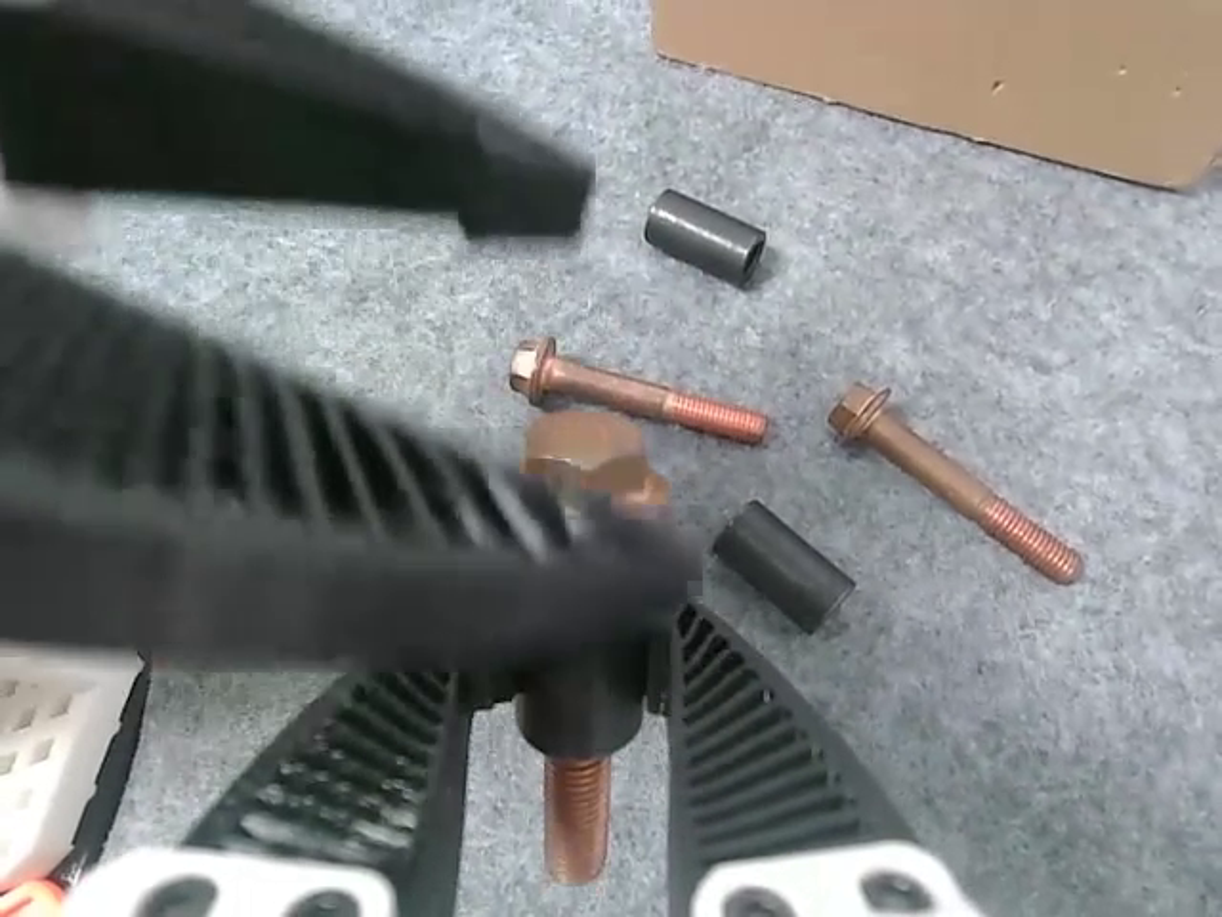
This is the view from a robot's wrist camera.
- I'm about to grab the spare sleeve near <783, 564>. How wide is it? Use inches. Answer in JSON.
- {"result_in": 0.7}
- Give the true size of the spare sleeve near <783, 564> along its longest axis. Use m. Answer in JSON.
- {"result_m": 0.034}
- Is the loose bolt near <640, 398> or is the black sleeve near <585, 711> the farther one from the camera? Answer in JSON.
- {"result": "loose bolt"}
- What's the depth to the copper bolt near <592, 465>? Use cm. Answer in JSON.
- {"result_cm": 9.3}
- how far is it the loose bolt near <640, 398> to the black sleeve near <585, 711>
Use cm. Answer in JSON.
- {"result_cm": 13.9}
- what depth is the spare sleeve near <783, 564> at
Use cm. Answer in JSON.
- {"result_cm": 21.8}
